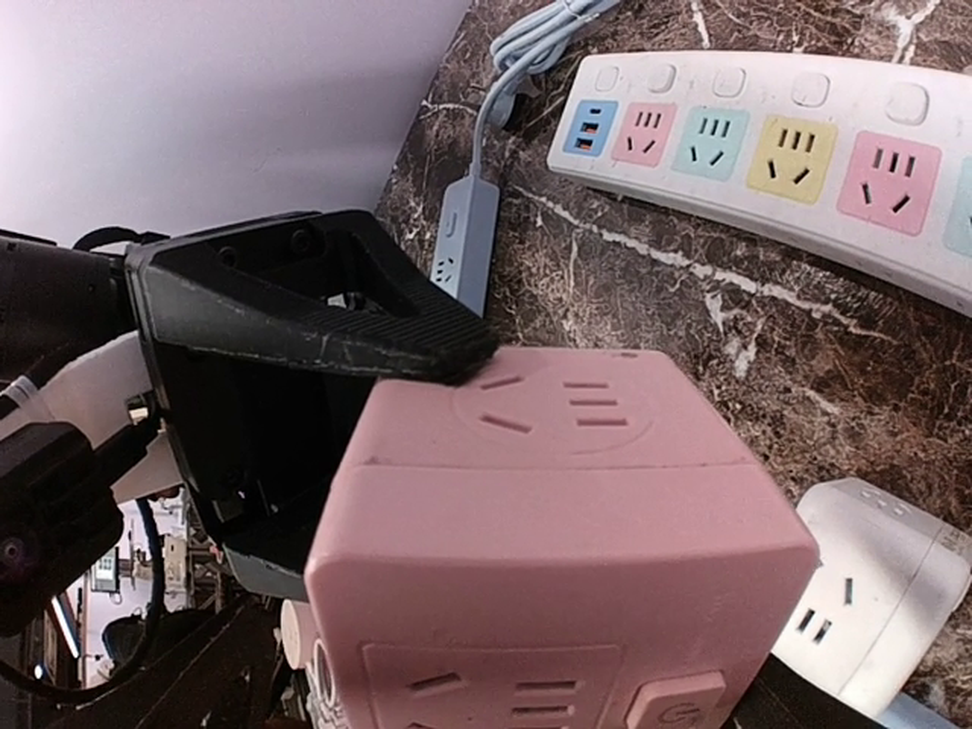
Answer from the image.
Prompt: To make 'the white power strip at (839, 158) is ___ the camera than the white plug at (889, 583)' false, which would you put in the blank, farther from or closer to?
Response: closer to

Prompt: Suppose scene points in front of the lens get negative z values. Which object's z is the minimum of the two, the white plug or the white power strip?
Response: the white power strip

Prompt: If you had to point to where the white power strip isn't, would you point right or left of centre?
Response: left

